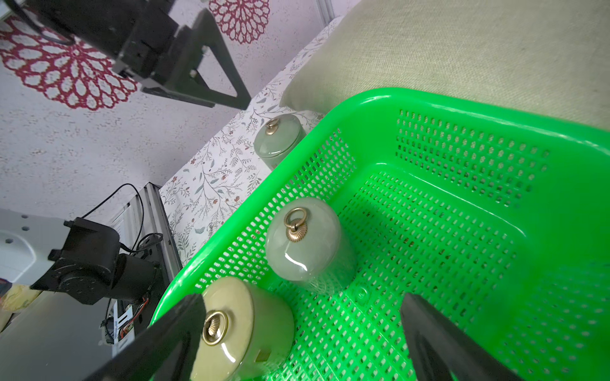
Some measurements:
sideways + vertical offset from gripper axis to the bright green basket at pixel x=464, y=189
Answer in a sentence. It's 0.181 m to the right and 0.022 m down in the gripper's frame.
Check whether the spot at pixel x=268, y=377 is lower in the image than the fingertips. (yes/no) Yes.
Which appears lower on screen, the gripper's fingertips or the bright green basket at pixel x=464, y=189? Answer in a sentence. In the photo, the gripper's fingertips appear lower than the bright green basket at pixel x=464, y=189.
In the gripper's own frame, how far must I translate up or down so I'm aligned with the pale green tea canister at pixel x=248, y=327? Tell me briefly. Go 0.095 m down.
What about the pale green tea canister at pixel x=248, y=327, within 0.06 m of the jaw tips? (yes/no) No
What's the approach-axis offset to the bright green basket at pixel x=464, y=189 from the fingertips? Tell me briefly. 0.152 m.
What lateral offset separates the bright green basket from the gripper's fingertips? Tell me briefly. About 0.181 m to the right.
